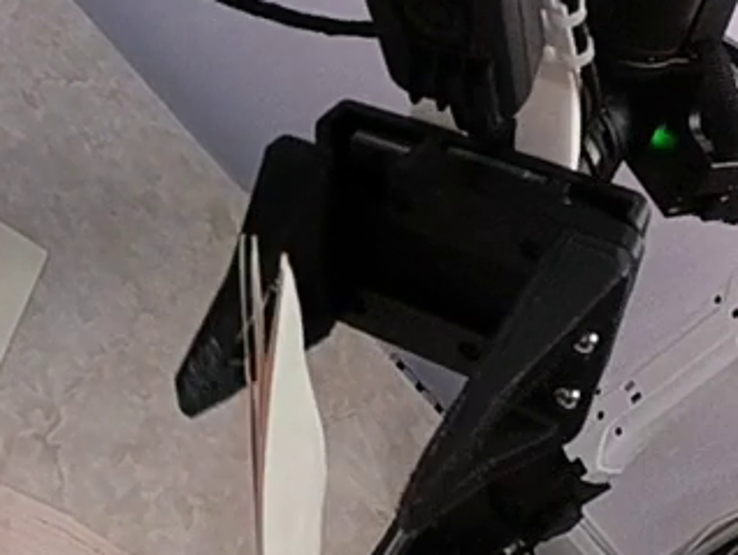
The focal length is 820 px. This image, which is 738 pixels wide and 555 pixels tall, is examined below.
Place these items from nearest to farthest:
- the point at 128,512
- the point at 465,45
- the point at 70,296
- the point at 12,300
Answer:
the point at 465,45 < the point at 128,512 < the point at 12,300 < the point at 70,296

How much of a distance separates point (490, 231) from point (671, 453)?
686 millimetres

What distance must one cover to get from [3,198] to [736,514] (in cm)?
76.5

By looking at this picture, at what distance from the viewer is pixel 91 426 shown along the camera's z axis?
48.9cm

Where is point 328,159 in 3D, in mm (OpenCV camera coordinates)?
(-11, -32, 221)

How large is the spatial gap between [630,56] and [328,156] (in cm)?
11.3

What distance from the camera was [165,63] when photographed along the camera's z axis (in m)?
0.883

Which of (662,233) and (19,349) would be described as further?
(662,233)

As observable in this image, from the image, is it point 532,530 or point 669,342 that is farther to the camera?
point 532,530

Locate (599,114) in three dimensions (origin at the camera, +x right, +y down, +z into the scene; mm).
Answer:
(79, -53, 268)

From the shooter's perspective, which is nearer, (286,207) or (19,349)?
(286,207)

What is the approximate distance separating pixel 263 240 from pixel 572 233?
0.256 feet

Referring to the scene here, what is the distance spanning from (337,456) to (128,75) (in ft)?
1.434

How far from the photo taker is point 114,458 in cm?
48.7

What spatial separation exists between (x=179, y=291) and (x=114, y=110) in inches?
8.39

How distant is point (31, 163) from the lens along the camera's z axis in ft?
1.975

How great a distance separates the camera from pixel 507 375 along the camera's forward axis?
17.8 centimetres

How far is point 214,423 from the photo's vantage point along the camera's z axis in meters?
0.572

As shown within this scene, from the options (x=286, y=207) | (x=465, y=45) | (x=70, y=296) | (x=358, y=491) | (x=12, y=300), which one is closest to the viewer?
(x=465, y=45)

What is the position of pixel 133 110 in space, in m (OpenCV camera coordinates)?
(-0.227, -0.161, 0.760)

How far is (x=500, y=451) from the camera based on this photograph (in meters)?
0.201

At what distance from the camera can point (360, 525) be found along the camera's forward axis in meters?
0.613

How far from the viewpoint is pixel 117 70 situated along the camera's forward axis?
2.582 ft
